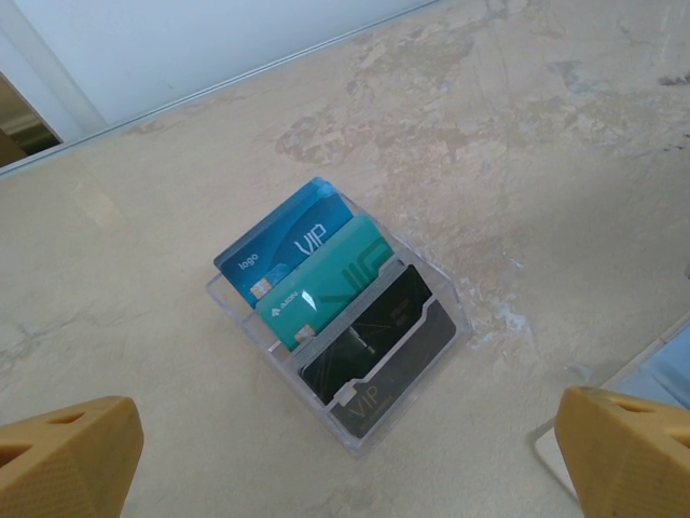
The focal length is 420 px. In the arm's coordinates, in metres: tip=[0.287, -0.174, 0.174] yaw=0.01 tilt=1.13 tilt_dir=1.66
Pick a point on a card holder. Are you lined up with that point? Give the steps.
Card holder: pixel (362, 398)
Where the gripper would land if lowered straight down: (395, 508)
Offset right in the picture ≈ -0.012 m
Offset up in the picture ≈ 0.048 m
Picture right, in the arm's axes = (cos(yaw), sin(yaw)) = (cos(0.01), sin(0.01)) = (1.000, 0.010)
Picture up, in the arm's axes = (-sin(yaw), cos(yaw)) = (-0.010, 1.000)
Move = offset right × picture right + offset up × picture up = -0.012 × (1.000, 0.010) + 0.048 × (-0.010, 1.000) = (-0.012, 0.048) m
New position = tip + move = (0.287, -0.174) + (-0.012, 0.048) = (0.275, -0.126) m
Distance to move = √((-0.012)² + 0.048²) = 0.049 m
Lined up (within 0.02 m)? 0.049 ≥ 0.02, so no
